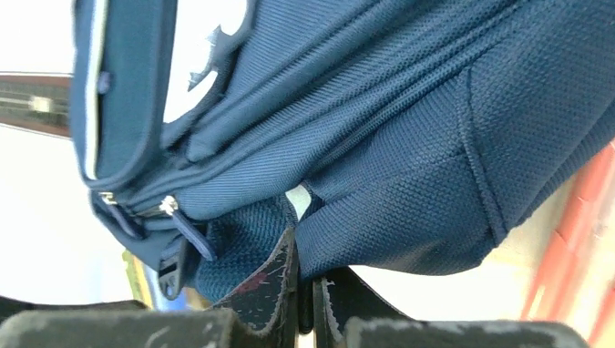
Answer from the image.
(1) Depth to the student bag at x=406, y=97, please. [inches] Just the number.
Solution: 4.3
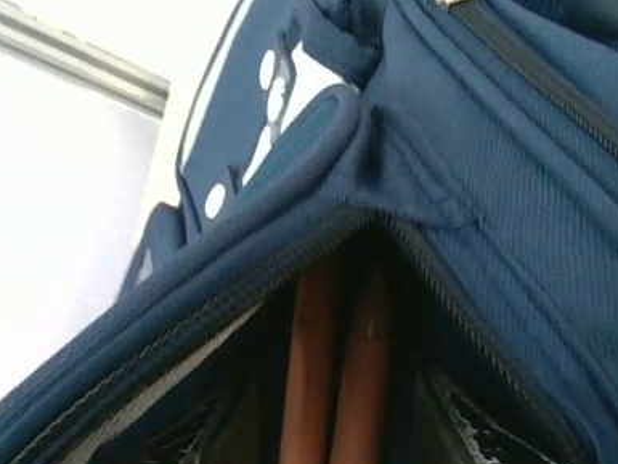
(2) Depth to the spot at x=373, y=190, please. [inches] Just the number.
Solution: 4.4
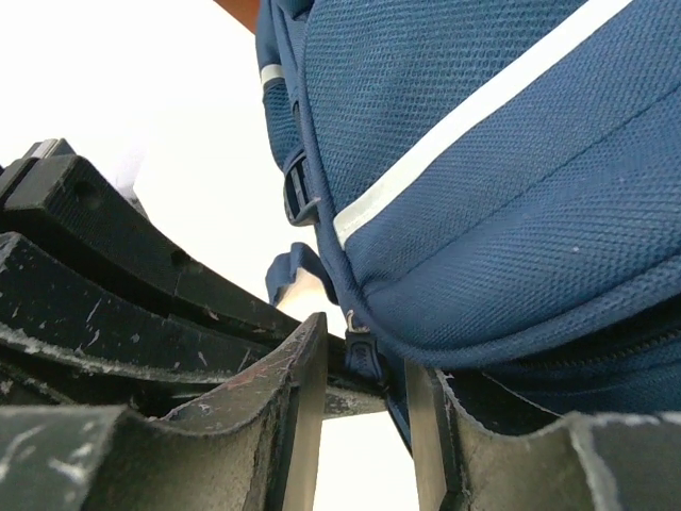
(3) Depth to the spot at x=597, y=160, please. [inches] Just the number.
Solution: 3.3
